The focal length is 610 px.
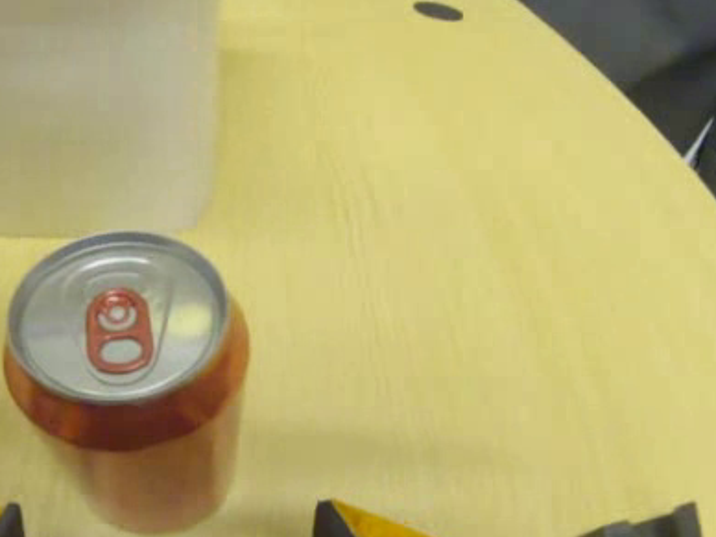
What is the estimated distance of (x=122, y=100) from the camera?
9.24 inches

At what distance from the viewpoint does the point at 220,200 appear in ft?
1.085

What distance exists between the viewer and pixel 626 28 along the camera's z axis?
0.704 meters

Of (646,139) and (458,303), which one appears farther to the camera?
(646,139)

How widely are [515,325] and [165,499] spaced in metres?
0.201

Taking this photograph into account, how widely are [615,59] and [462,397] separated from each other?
0.706 metres

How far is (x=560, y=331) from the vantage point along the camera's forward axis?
0.304 metres

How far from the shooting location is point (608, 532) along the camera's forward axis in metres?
0.215

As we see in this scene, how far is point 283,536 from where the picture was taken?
0.681ft

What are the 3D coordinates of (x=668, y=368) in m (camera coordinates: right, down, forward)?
(0.184, 0.061, 0.299)

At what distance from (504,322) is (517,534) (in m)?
0.122

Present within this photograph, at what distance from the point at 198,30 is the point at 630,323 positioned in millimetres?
285

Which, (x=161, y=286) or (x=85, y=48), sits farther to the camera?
(x=85, y=48)

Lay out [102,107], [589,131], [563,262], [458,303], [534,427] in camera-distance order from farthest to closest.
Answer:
[589,131]
[563,262]
[458,303]
[534,427]
[102,107]

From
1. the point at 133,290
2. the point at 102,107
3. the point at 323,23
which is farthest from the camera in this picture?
the point at 323,23

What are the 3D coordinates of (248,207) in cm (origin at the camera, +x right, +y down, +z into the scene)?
(-6.1, -3.9, 32.9)

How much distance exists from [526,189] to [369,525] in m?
0.301

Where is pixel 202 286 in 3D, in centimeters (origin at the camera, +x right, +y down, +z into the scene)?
(-4.0, 0.5, 14.7)

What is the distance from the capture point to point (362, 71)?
1.521ft

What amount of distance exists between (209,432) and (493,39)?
55.0 cm

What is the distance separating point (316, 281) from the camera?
300mm

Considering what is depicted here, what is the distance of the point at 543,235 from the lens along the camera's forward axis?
0.355m

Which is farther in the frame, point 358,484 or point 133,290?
point 358,484
